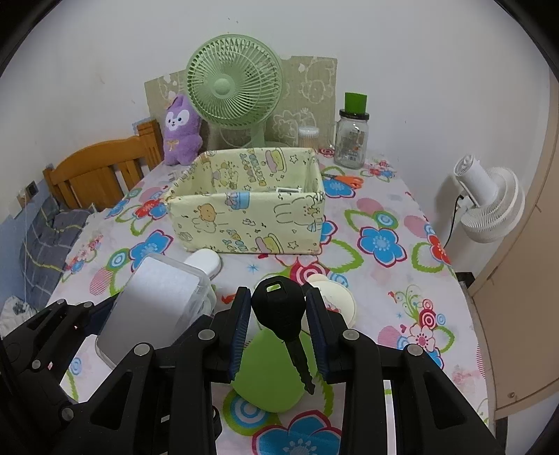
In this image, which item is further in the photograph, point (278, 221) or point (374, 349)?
point (278, 221)

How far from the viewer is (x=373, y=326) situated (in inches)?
8.31

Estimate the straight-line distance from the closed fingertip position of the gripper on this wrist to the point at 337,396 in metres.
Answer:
0.13

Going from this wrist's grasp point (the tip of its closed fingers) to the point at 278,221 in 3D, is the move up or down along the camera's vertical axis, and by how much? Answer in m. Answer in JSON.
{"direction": "up", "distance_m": 0.058}

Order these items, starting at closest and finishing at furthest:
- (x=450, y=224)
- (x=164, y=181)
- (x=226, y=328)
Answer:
(x=226, y=328) → (x=164, y=181) → (x=450, y=224)

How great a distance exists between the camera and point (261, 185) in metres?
0.38

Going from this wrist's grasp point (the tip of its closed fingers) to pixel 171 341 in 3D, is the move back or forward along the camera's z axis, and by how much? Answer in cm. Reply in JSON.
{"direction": "back", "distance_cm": 3.3}

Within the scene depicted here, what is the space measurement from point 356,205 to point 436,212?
59.7 cm

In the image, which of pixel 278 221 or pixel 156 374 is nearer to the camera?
pixel 156 374

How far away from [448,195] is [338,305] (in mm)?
771

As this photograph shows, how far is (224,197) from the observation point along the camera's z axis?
0.23 meters

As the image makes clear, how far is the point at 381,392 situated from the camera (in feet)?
0.15

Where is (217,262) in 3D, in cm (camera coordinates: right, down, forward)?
(-7.8, 2.9, 27.0)

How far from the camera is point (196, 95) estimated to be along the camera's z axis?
34.5cm

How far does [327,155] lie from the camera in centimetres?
54.9

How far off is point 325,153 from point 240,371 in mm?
559

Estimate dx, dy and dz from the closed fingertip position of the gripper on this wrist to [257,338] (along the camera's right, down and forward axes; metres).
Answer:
(-0.022, 0.065, 0.076)

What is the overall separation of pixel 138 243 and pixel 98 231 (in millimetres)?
160

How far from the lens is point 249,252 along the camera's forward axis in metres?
0.29

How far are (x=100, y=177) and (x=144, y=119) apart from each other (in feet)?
1.20

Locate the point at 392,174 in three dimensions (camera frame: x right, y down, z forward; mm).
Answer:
(289, -165, 473)

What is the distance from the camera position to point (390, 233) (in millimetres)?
317

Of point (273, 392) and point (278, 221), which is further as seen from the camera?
point (278, 221)

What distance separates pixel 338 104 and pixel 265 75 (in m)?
0.29

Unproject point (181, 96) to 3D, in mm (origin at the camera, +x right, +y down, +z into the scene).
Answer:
(-285, -426, 488)

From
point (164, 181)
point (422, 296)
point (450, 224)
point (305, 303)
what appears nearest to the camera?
point (305, 303)

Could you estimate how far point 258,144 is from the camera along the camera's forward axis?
505mm
